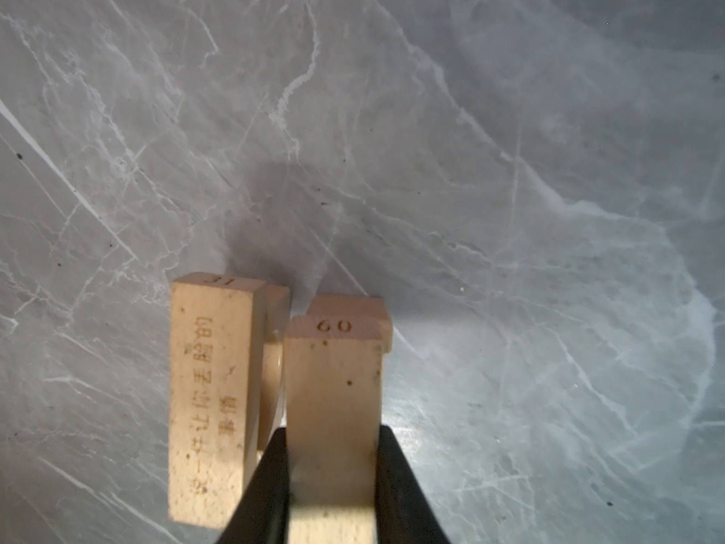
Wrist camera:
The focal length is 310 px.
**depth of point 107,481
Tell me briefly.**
About 5.7 inches from the camera.

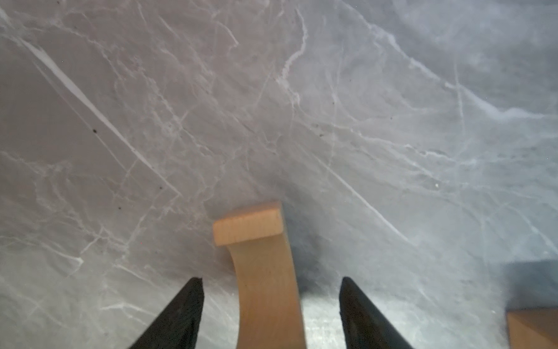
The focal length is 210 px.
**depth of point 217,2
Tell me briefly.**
About 4.7 inches from the camera.

